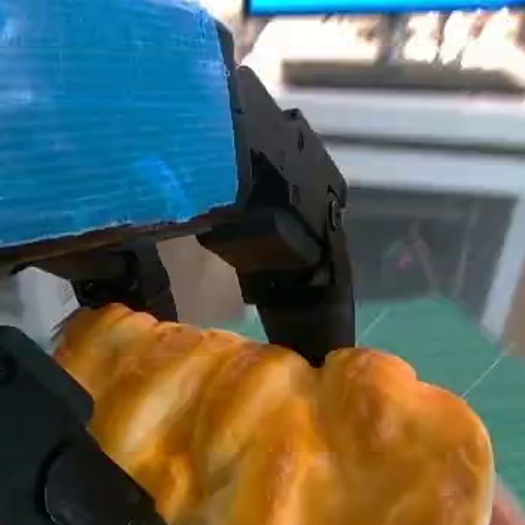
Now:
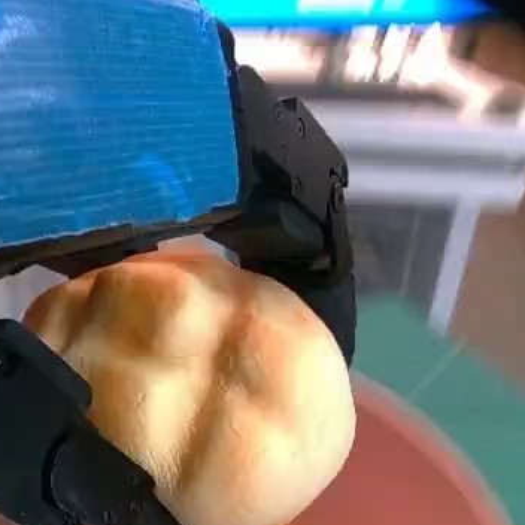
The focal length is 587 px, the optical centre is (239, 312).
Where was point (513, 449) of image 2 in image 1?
out of view
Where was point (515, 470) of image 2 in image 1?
out of view
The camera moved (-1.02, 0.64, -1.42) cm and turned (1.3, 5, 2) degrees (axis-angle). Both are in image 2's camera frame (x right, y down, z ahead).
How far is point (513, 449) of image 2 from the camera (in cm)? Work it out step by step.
Match in image 1: out of view, so can't triangulate
Depth by eye ≈ 34.0 cm
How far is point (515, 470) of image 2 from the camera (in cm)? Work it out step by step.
Match in image 1: out of view, so can't triangulate
Depth by eye ≈ 32.3 cm
